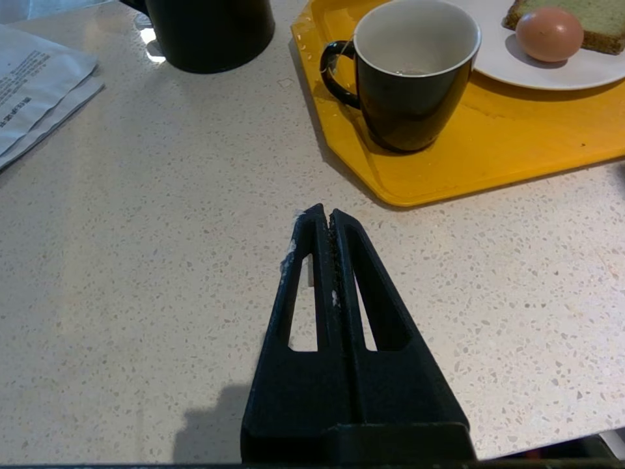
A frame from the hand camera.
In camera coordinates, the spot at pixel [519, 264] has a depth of 13.0 inches.
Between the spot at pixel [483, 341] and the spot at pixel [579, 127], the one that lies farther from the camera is the spot at pixel [579, 127].
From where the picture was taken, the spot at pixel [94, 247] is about 14.2 inches away.
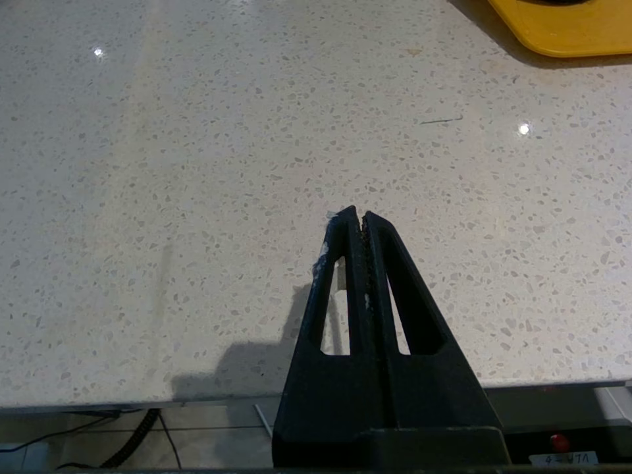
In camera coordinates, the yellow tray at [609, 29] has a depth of 11.0 inches.
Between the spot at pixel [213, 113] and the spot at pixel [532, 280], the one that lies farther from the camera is the spot at pixel [213, 113].
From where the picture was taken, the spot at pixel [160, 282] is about 8.8 inches away.
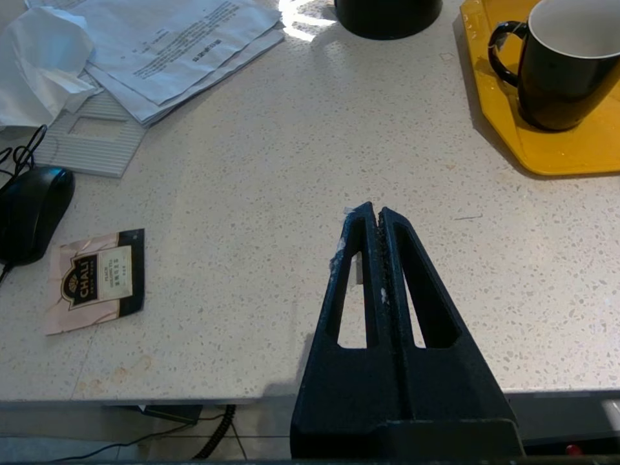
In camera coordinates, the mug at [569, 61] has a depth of 12.6 inches.
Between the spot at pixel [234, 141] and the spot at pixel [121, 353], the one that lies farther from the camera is the spot at pixel [234, 141].
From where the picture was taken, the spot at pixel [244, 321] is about 14.4 inches away.
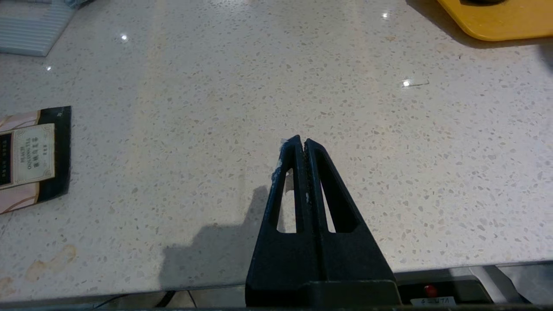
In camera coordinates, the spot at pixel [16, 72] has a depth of 11.0 inches.
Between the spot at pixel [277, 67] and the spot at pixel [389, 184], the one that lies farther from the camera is the spot at pixel [277, 67].
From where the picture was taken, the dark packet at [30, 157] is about 9.0 inches away.
